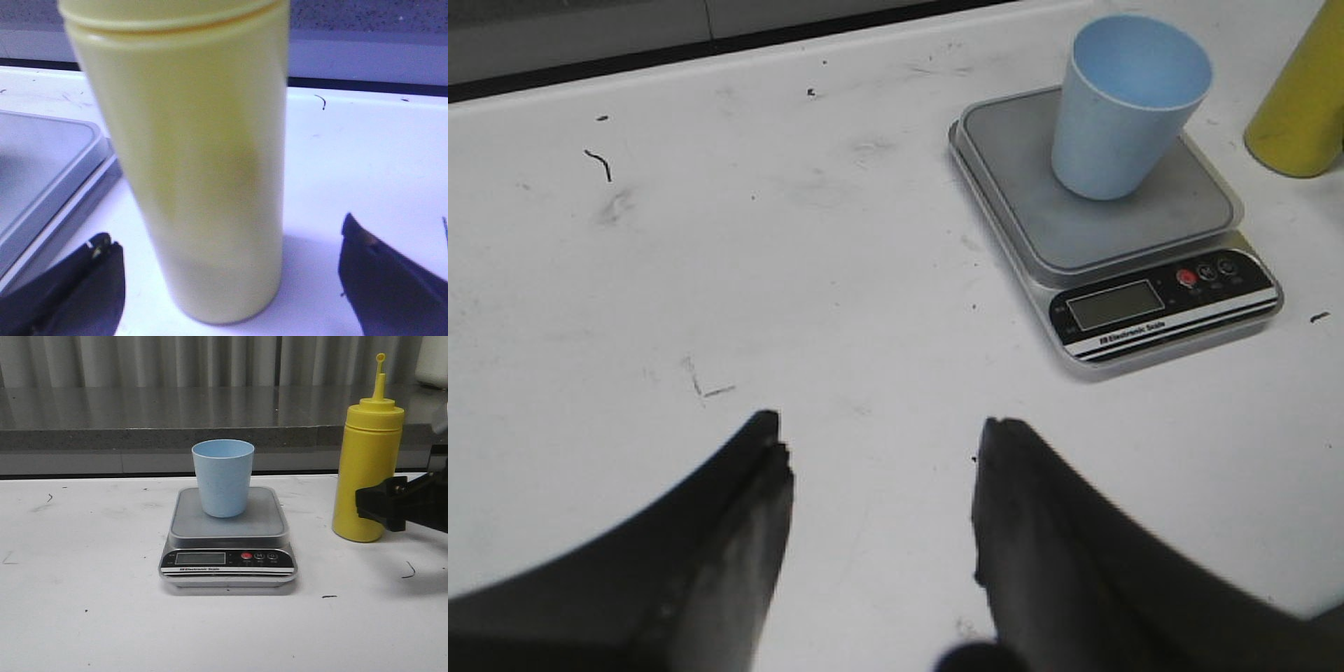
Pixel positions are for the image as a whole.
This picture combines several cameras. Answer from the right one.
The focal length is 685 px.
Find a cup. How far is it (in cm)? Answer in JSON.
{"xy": [1128, 105], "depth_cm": 34.0}
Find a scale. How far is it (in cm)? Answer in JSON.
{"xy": [1008, 226], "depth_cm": 41.2}
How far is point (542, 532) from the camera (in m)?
0.331
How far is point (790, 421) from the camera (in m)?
0.369
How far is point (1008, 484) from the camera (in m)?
0.106
